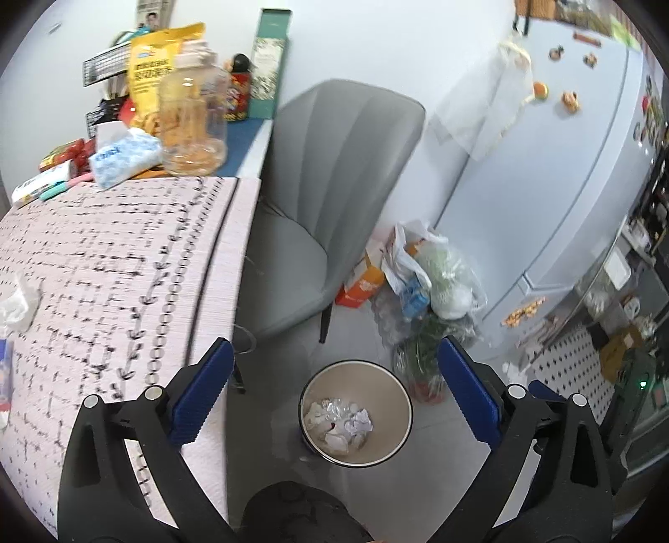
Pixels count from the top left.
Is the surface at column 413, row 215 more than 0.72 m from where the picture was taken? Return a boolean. true
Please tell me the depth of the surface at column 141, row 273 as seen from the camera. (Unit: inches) 8.6 in, roughly.
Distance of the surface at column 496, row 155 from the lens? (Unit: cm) It's roughly 69.9 cm from the lens.
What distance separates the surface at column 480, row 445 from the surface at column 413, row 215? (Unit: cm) Somewhere around 109.7 cm.
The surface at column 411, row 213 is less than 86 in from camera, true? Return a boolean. true
